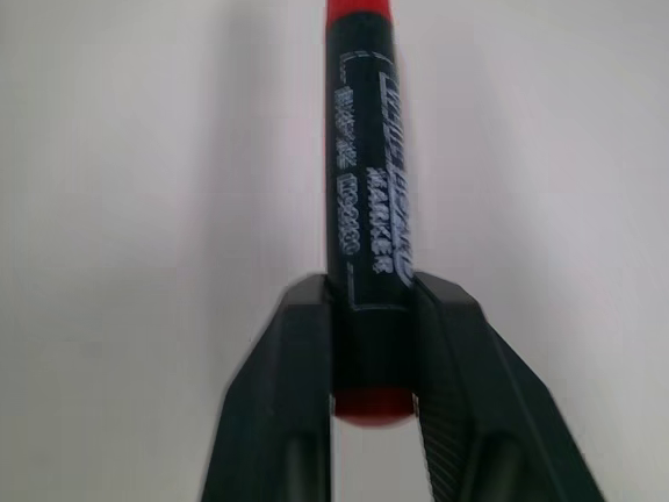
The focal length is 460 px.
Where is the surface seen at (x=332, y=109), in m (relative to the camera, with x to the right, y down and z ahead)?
(0.000, -0.031, 0.099)

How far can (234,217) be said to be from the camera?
12.1 centimetres

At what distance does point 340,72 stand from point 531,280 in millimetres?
71

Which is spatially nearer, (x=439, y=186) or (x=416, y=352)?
(x=416, y=352)

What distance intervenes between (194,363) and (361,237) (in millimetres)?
48

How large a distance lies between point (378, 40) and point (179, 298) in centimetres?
7.6

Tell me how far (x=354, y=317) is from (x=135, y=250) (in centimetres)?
6.5

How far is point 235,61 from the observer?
0.141m

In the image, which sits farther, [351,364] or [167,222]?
[167,222]

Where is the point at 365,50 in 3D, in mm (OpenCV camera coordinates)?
(7, -44, 100)

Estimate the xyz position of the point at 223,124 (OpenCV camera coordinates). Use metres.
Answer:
(-0.032, -0.037, 0.132)

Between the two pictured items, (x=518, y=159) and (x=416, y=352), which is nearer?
(x=416, y=352)

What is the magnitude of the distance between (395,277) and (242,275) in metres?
0.044

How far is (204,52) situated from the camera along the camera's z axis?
142 mm

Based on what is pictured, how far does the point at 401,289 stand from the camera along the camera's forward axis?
85 mm

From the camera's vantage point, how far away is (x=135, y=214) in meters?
0.119

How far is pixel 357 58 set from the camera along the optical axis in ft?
0.326

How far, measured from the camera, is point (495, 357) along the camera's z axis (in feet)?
0.217

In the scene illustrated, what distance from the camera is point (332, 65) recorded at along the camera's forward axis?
0.102m

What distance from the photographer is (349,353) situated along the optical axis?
0.270 feet
